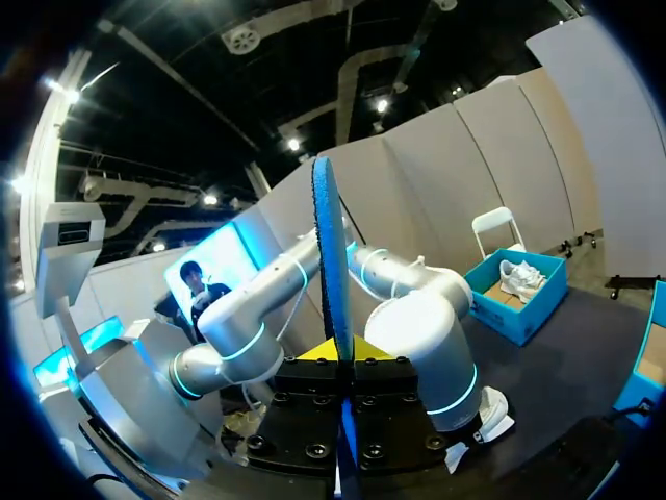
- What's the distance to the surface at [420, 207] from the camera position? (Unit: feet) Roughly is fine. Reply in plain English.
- The camera is 6 ft from the surface at [420, 207].
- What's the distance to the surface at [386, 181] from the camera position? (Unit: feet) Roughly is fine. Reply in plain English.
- The camera is 6 ft from the surface at [386, 181].
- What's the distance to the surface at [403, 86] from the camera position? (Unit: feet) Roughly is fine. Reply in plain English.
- The camera is 14 ft from the surface at [403, 86].
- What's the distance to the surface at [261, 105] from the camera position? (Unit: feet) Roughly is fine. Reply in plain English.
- The camera is 11 ft from the surface at [261, 105].
